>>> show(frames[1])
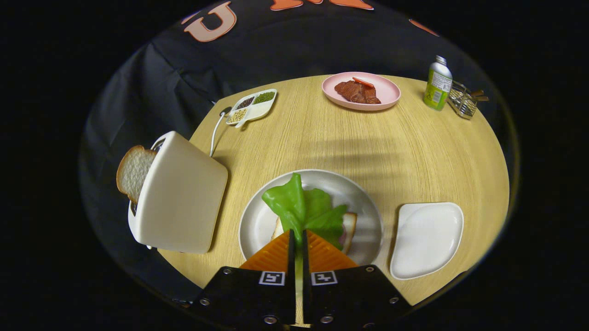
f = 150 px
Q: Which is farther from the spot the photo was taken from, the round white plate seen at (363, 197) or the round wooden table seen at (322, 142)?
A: When the round white plate seen at (363, 197) and the round wooden table seen at (322, 142) are compared by camera distance, the farther is the round wooden table.
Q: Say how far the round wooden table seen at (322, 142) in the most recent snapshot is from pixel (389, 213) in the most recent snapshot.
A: The distance of the round wooden table seen at (322, 142) in the most recent snapshot from pixel (389, 213) in the most recent snapshot is about 18.4 cm.
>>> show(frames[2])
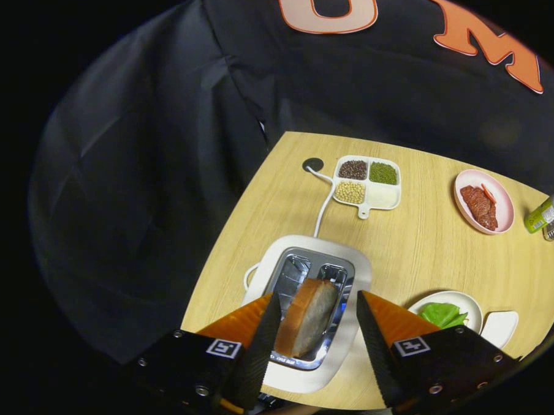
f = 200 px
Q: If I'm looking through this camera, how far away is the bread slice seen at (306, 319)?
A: The distance from the camera to the bread slice seen at (306, 319) is 13.2 cm.
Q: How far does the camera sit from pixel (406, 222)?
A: The image puts pixel (406, 222) at a depth of 35.1 cm.
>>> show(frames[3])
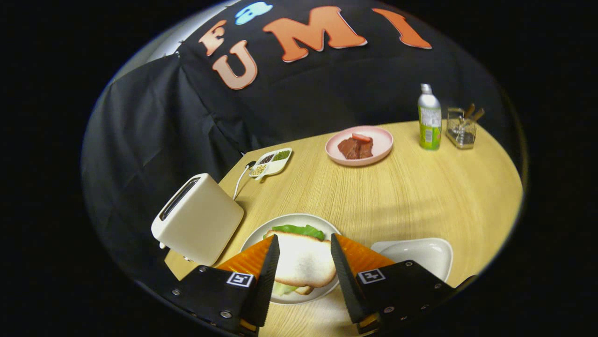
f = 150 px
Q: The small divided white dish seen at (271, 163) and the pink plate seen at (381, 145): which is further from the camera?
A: Given the small divided white dish seen at (271, 163) and the pink plate seen at (381, 145), the farther one from the lens is the small divided white dish.
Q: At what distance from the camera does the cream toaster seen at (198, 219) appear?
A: In camera coordinates, the cream toaster seen at (198, 219) has a depth of 25.1 cm.
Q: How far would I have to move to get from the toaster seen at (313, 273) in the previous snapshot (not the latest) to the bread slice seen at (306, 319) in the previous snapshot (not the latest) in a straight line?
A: The direct distance between the toaster seen at (313, 273) in the previous snapshot (not the latest) and the bread slice seen at (306, 319) in the previous snapshot (not the latest) works out to 7.2 cm.
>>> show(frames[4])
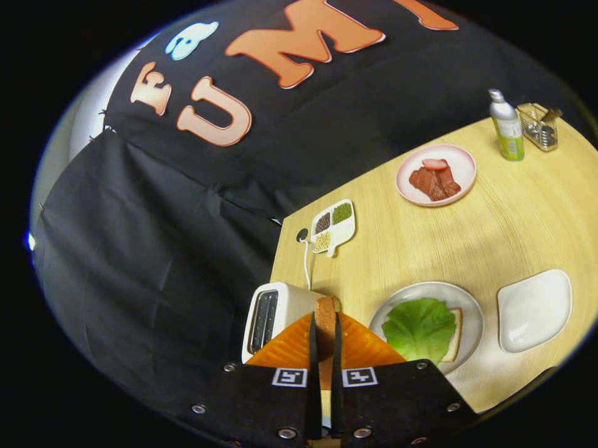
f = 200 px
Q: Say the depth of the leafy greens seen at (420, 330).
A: The leafy greens seen at (420, 330) sit 22.1 cm from the camera.
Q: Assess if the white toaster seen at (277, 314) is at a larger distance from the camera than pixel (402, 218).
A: no
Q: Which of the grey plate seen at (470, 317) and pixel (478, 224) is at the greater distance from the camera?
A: Depth comparison of the grey plate seen at (470, 317) and pixel (478, 224): the farther is pixel (478, 224).
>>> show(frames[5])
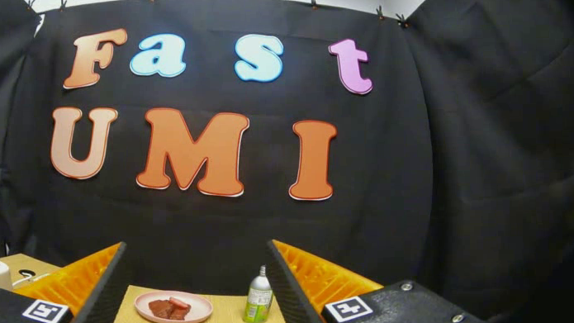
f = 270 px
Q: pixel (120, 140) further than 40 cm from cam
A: yes
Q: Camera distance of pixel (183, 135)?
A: The distance from the camera to pixel (183, 135) is 86.7 cm.
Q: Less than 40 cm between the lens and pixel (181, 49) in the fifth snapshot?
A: no
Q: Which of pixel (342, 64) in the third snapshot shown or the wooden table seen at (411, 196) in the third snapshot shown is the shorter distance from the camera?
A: For pixel (342, 64) in the third snapshot shown versus the wooden table seen at (411, 196) in the third snapshot shown, closer to the camera is the wooden table seen at (411, 196) in the third snapshot shown.
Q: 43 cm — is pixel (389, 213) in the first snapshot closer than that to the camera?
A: yes
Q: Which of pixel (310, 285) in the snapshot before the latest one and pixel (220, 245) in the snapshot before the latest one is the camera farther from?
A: Of pixel (310, 285) in the snapshot before the latest one and pixel (220, 245) in the snapshot before the latest one, the one farther from the camera is pixel (220, 245) in the snapshot before the latest one.
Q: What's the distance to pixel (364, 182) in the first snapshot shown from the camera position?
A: Relative to the camera, pixel (364, 182) in the first snapshot shown sits at a depth of 21.8 cm.
